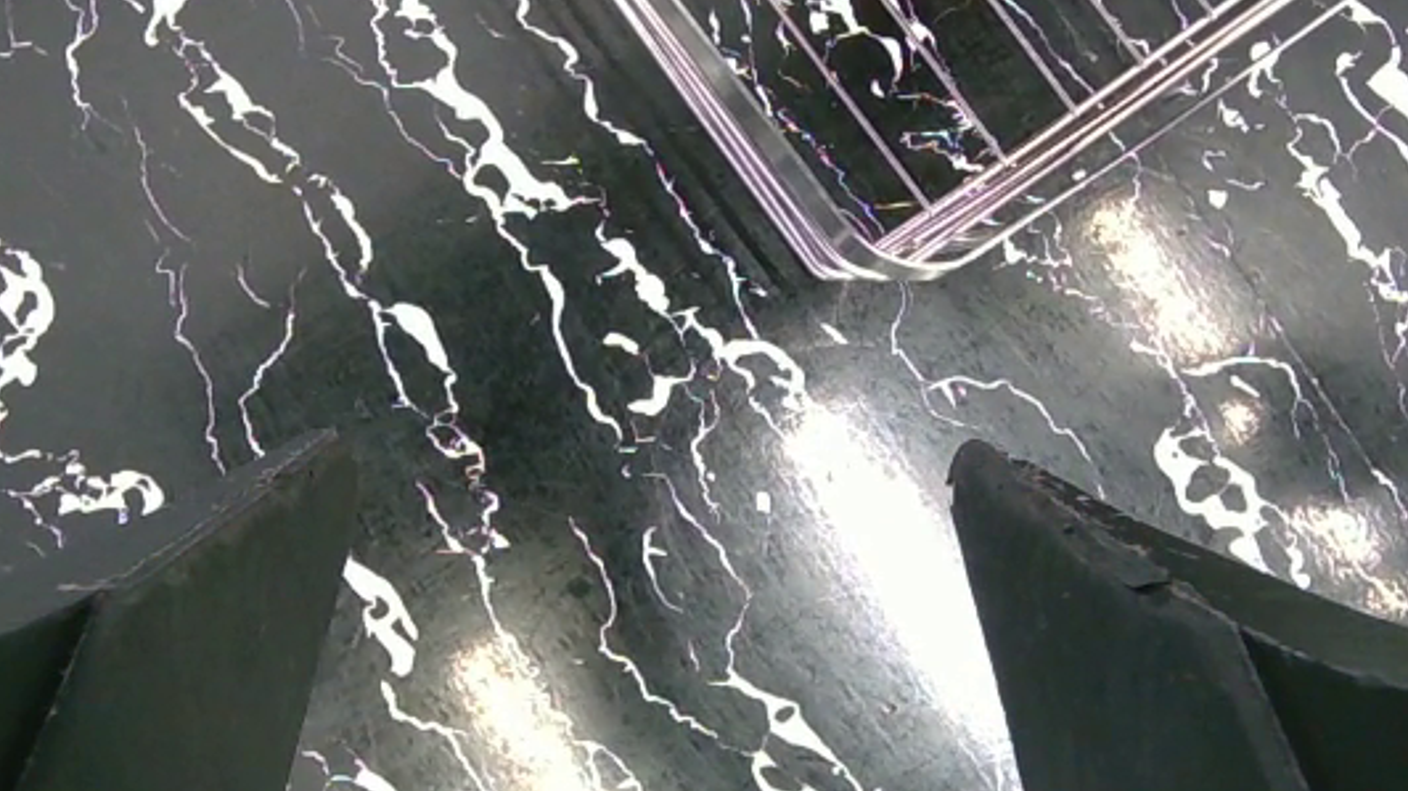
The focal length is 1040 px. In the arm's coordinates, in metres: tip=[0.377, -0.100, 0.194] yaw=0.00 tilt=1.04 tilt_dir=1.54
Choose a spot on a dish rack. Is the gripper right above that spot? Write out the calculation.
Dish rack: at (922, 33)
Going straight down, the gripper lands at: (634, 492)
Offset right in the picture ≈ 0.096 m
Offset up in the picture ≈ 0.158 m
Picture right, in the arm's axes = (cos(yaw), sin(yaw)) = (cos(0.00), sin(0.00)) = (1.000, 0.000)
Picture up, in the arm's axes = (-sin(yaw), cos(yaw)) = (0.000, 1.000)
Move = offset right × picture right + offset up × picture up = 0.096 × (1.000, 0.000) + 0.158 × (0.000, 1.000) = (0.096, 0.158) m
Goal = tip + move = (0.377, -0.100) + (0.096, 0.158) = (0.473, 0.058) m
Distance to move = √(0.096² + 0.158²) = 0.185 m
Lined up (within 0.02 m)? 0.185 ≥ 0.02, so no
